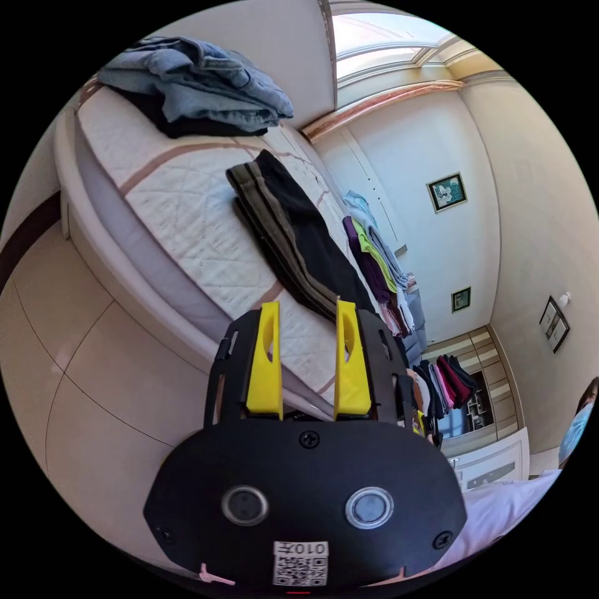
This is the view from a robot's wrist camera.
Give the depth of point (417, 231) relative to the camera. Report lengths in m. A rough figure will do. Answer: About 2.62 m.
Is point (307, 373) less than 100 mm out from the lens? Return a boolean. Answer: False
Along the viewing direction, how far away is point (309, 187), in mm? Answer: About 608 mm.
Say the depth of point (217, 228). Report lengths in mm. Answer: About 189 mm.
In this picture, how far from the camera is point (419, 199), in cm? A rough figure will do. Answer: About 224 cm.
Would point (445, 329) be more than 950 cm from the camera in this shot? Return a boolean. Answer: False
